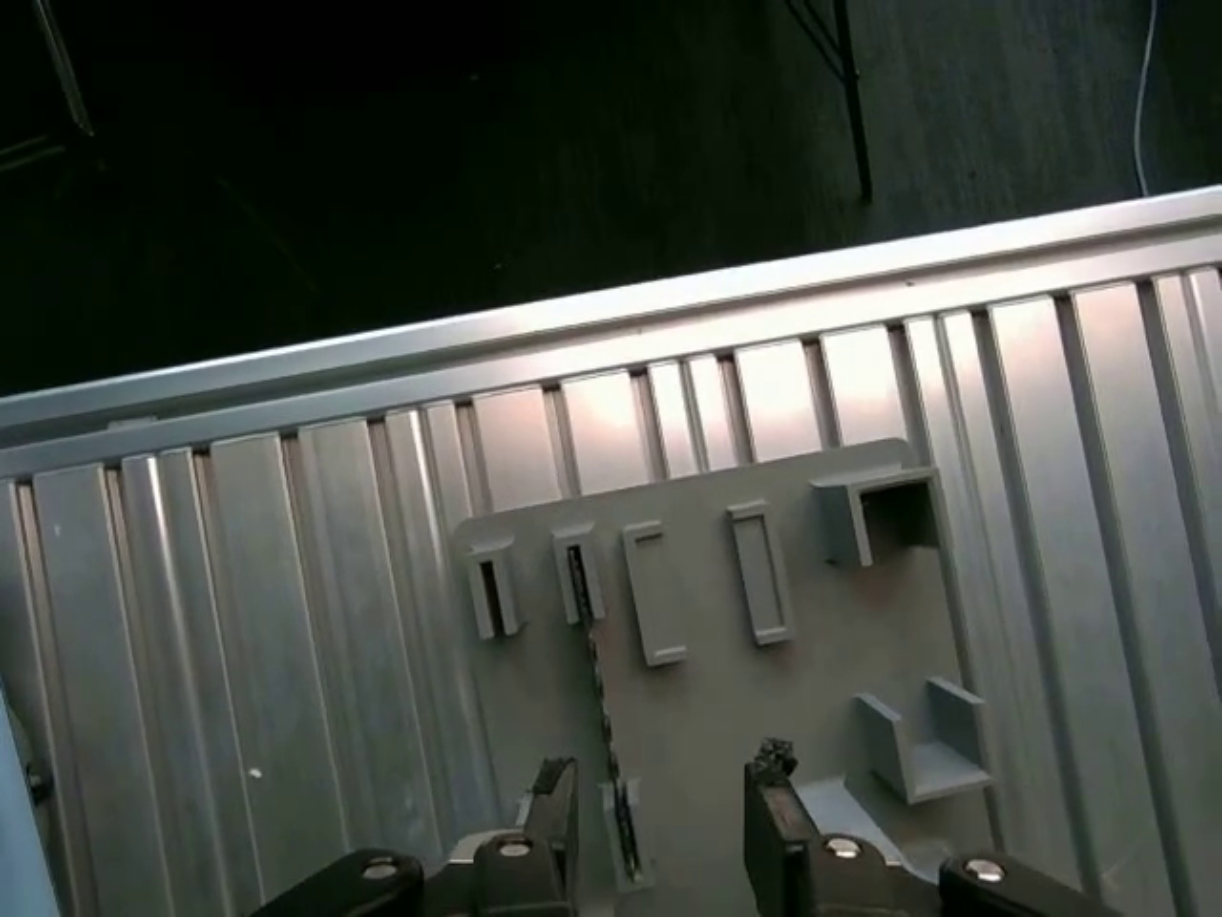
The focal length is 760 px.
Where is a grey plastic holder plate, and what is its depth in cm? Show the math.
Location: (739, 639)
Edge pixels: (490, 738), (955, 650)
Span in pixels = sqrt((955 - 490)**2 + (738 - 650)**2) = 473 px
Physical span ~ 20.9 cm
Distance = focal length * physical span / span in pixels = 760 * 20.9 / 473 = 33.6 cm
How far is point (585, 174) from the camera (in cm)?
116.2
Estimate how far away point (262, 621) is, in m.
0.331
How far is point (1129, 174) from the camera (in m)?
1.191
